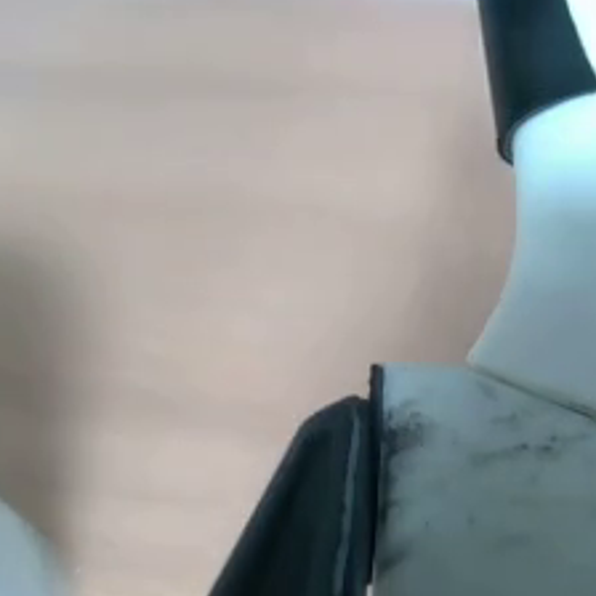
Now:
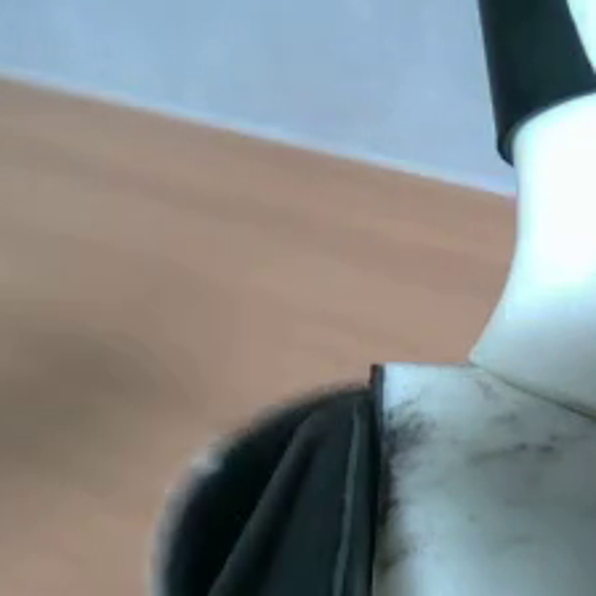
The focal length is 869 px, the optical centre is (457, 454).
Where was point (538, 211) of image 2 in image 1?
moved
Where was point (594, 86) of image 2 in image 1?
moved
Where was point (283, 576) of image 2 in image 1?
on the gripper
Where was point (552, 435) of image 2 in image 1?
moved
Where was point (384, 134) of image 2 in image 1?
out of view
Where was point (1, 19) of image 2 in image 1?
out of view
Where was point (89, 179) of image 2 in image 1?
out of view
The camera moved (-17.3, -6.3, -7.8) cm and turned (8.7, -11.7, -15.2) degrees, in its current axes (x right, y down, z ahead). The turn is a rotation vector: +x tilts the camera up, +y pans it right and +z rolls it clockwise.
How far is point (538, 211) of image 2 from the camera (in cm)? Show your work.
Same point in image 1: it moved, so can't triangulate
Depth ≈ 13.8 cm
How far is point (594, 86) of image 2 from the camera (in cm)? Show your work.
Same point in image 1: it moved, so can't triangulate
Depth ≈ 13.6 cm
